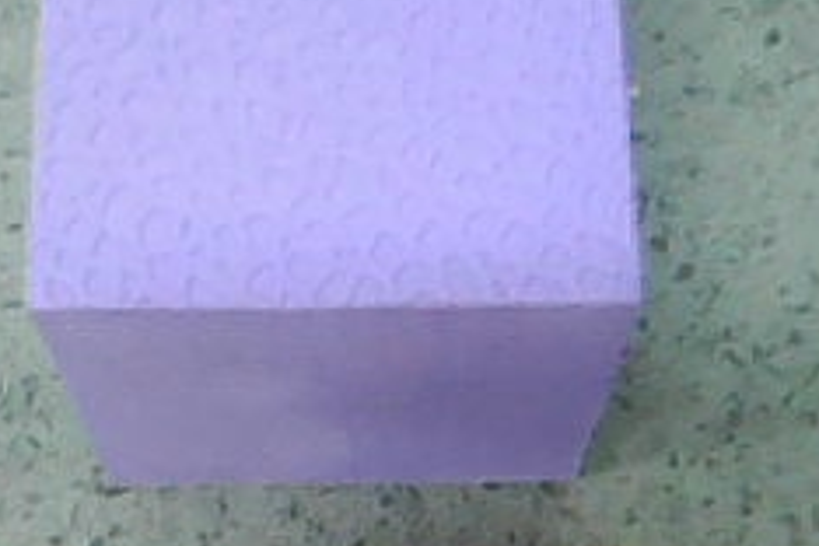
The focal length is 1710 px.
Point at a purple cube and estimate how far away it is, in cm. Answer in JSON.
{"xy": [334, 250], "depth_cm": 16.8}
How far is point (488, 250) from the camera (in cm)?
16.8
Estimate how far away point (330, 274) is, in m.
0.167
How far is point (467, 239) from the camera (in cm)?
16.8
